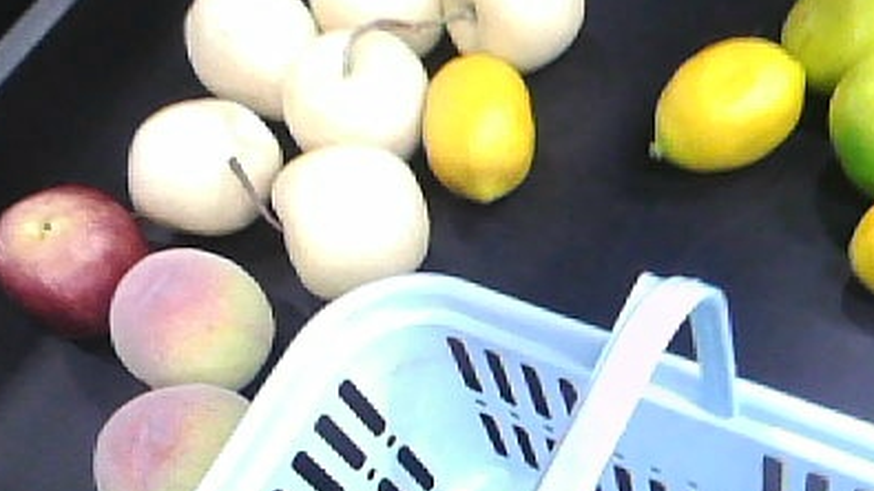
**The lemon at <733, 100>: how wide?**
7.5 cm.

